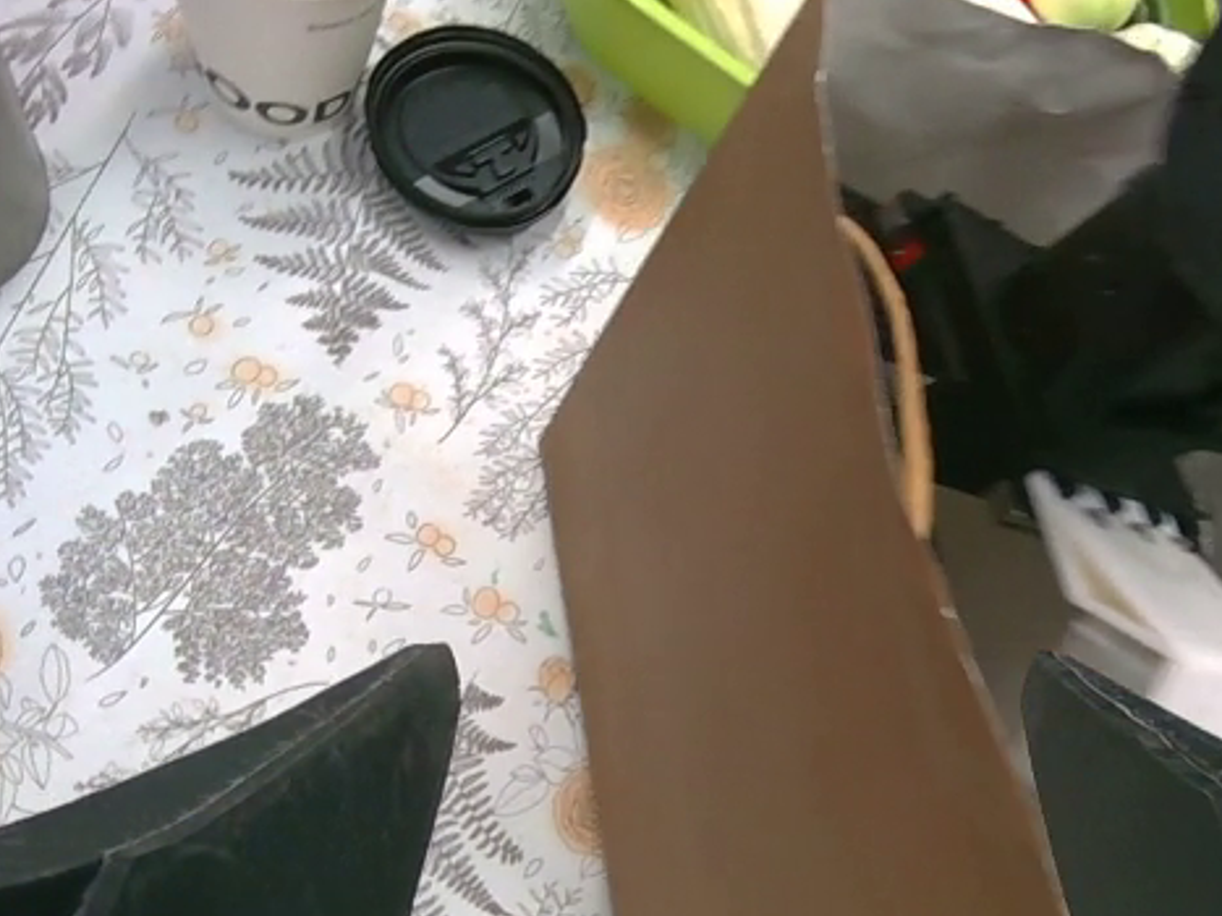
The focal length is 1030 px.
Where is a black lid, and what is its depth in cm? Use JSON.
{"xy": [474, 121], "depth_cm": 45.0}
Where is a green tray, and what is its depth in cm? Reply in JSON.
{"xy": [631, 32], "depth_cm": 44.6}
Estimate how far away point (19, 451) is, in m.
0.370
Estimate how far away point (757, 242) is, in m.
0.248
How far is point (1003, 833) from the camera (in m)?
0.181
